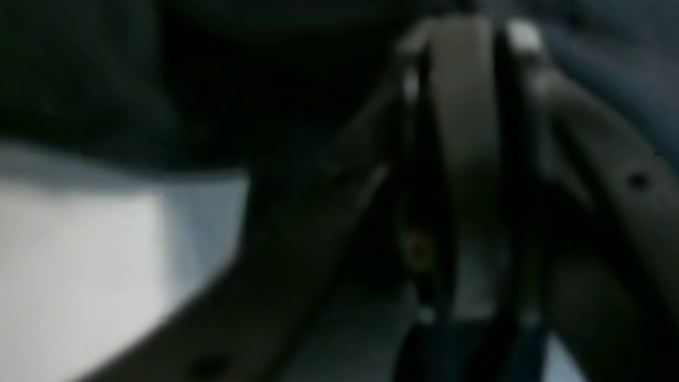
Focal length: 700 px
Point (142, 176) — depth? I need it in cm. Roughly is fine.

About 23 centimetres.

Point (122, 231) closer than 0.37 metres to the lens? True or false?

true

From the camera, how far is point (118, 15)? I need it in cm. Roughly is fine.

Point (118, 15) sits about 23 centimetres away.

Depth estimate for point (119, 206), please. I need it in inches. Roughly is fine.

9 inches from the camera.

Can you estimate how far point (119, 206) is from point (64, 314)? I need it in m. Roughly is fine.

I'd say 0.03 metres.

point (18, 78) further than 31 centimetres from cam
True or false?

false

